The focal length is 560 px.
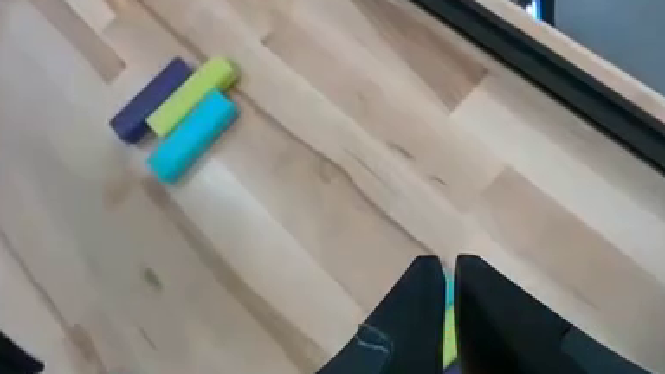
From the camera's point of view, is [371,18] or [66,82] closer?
[371,18]

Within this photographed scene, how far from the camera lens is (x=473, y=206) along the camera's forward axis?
13.90 inches

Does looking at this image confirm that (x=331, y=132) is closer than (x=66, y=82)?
Yes

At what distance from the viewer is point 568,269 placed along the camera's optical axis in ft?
1.049

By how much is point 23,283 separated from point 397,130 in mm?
310

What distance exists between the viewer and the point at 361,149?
395mm

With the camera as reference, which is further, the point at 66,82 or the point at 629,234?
the point at 66,82

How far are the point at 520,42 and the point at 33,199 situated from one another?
398 millimetres

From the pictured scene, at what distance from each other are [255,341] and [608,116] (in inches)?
10.47

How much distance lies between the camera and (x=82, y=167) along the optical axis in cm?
47.9

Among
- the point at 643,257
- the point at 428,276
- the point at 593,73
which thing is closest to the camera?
the point at 428,276

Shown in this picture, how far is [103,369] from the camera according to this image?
41.2cm

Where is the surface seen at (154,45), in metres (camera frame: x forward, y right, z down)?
(0.495, -0.147, -0.119)

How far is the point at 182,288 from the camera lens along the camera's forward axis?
41.0 centimetres

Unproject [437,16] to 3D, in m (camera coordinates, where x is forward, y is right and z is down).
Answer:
(0.407, 0.077, -0.125)

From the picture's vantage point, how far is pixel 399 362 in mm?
65

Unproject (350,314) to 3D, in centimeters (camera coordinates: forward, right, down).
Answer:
(36.0, 1.3, 8.1)

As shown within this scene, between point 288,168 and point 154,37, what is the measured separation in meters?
0.186

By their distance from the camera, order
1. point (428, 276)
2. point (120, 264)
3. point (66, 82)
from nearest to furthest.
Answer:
1. point (428, 276)
2. point (120, 264)
3. point (66, 82)

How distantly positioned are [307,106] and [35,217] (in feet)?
0.784

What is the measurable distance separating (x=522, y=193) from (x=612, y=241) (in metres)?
0.061

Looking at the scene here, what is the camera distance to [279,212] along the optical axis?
402 mm

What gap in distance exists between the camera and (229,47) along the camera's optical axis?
46.6 centimetres
